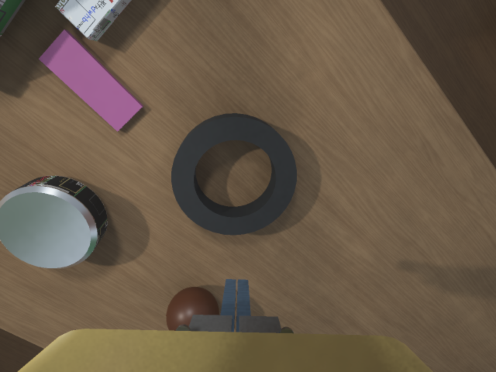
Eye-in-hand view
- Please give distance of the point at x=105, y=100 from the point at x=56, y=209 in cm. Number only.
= 10.3
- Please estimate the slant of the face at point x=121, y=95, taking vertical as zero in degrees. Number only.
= 90
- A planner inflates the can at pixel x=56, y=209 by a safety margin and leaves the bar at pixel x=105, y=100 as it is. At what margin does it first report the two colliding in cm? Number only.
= 6.3
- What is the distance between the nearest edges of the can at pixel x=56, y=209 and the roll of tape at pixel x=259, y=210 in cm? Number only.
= 7.4
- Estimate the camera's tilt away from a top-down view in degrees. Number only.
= 22
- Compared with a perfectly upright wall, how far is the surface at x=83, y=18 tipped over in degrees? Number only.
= 90
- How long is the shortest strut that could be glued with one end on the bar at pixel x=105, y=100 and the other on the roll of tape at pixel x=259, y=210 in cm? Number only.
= 4.5
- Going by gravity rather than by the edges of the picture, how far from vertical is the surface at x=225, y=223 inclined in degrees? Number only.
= 90
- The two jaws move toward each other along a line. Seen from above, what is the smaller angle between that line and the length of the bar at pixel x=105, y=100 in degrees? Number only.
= 46
